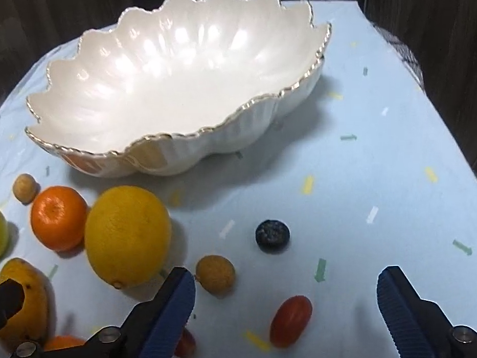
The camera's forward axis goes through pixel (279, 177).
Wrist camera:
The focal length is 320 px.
Where would the blueberry be in the camera's coordinate system (x right, y down, z forward)? Give x, y, z in cm. Answer: (-0.8, 2.9, 18.8)
Measured from the camera, what are the coordinates of the longan along x right, y down, z forward? Please use cm. Answer: (-3.8, 4.7, 16.6)
